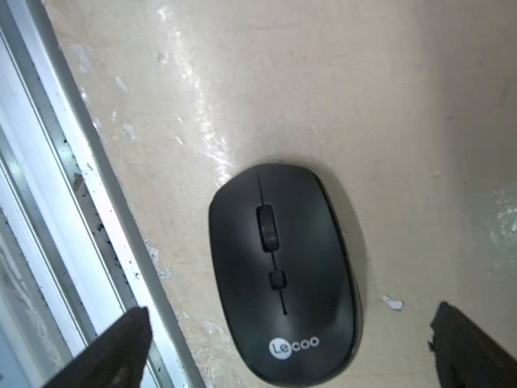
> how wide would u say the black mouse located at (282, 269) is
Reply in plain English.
The estimated width of the black mouse located at (282, 269) is 2.2 inches.
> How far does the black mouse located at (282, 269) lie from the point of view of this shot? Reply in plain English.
Measured from the camera, the black mouse located at (282, 269) is 5.0 inches away.
